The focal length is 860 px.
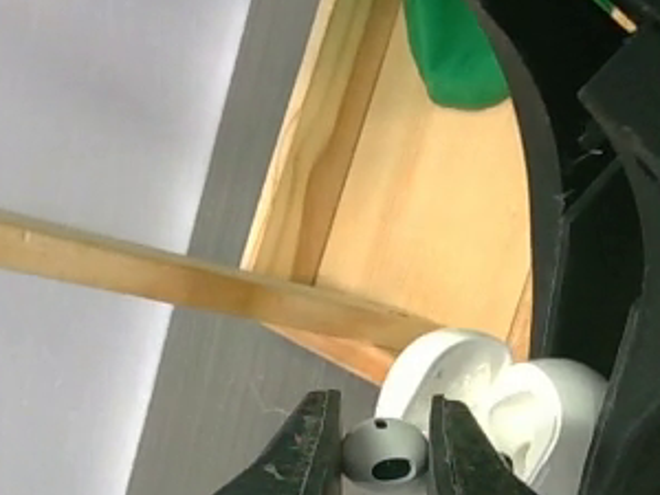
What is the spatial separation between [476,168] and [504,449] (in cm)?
30.4

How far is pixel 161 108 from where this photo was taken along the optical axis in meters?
0.71

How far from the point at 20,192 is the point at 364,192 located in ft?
0.92

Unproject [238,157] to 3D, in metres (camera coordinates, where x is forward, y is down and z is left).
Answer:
(0.669, -0.067, 0.068)

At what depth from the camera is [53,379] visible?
0.68 meters

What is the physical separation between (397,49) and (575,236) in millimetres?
393

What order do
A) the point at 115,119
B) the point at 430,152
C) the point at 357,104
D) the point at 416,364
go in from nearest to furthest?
the point at 416,364 < the point at 430,152 < the point at 357,104 < the point at 115,119

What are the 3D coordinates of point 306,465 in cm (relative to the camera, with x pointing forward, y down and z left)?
(10.5, 2.7, 0.3)

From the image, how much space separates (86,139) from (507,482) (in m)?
0.62

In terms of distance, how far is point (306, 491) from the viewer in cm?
9.7

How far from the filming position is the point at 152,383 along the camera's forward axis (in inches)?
27.26

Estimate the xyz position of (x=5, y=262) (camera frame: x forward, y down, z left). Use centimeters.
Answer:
(31.5, 0.6, 11.5)

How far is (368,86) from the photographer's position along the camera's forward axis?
538mm

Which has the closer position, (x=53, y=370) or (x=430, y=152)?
(x=430, y=152)

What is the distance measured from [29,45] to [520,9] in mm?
588

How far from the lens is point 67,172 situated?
0.67 meters

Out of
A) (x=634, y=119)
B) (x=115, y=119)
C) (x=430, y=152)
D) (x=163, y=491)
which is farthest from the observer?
(x=115, y=119)

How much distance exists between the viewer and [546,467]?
0.543ft

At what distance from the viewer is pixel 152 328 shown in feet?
2.34

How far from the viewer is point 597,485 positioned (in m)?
0.17

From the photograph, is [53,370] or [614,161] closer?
[614,161]

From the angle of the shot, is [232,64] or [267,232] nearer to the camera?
[267,232]

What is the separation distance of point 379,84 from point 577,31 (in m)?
0.41
